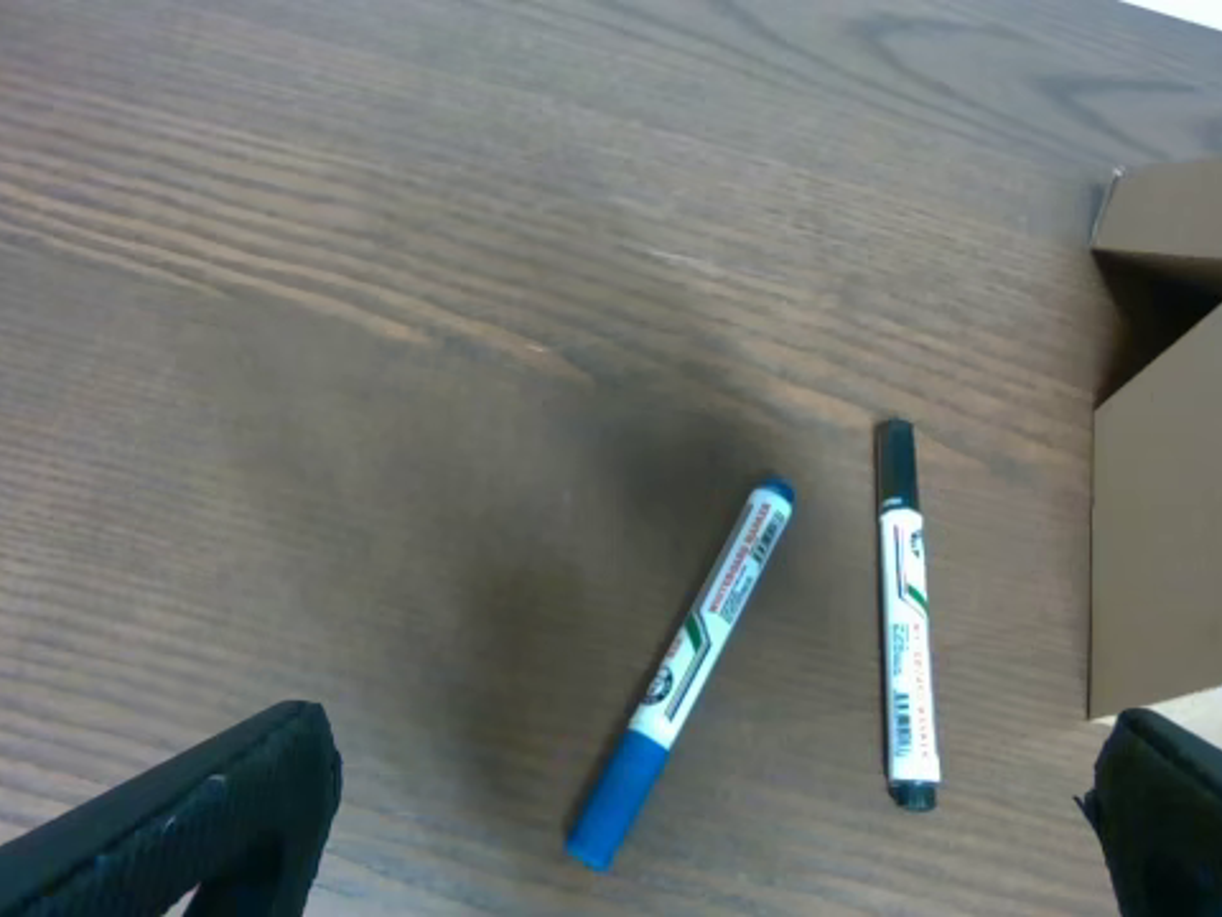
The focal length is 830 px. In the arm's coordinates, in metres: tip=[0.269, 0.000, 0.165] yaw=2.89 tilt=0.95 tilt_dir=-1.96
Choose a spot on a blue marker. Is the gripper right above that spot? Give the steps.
Blue marker: pixel (635, 767)
Spot straight below the gripper: (595, 834)
Error right in the picture ≈ 0.011 m
Error up in the picture ≈ 0.019 m
Picture right, in the arm's axes = (cos(yaw), sin(yaw)) = (cos(2.89), sin(2.89)) = (-0.969, 0.249)
Picture up, in the arm's axes = (-sin(yaw), cos(yaw)) = (-0.249, -0.969)
Move = error right × picture right + error up × picture up = 0.011 × (-0.969, 0.249) + 0.019 × (-0.249, -0.969) = (-0.015, -0.016) m
Goal = tip + move = (0.269, 0.000) + (-0.015, -0.016) = (0.254, -0.016) m
Distance to move = √((-0.015)² + (-0.016)²) = 0.022 m
Lined up (within 0.02 m)? 0.022 ≥ 0.02, so no
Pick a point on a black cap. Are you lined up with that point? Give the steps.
Black cap: pixel (894, 436)
Spot straight below the gripper: (595, 834)
Error right in the picture ≈ 0.104 m
Error up in the picture ≈ 0.143 m
Picture right, in the arm's axes = (cos(yaw), sin(yaw)) = (cos(2.89), sin(2.89)) = (-0.969, 0.249)
Picture up, in the arm's axes = (-sin(yaw), cos(yaw)) = (-0.249, -0.969)
Move = error right × picture right + error up × picture up = 0.104 × (-0.969, 0.249) + 0.143 × (-0.249, -0.969) = (-0.136, -0.113) m
Goal = tip + move = (0.269, 0.000) + (-0.136, -0.113) = (0.133, -0.113) m
Distance to move = √((-0.136)² + (-0.113)²) = 0.177 m
Lined up (within 0.02 m)? 0.177 ≥ 0.02, so no
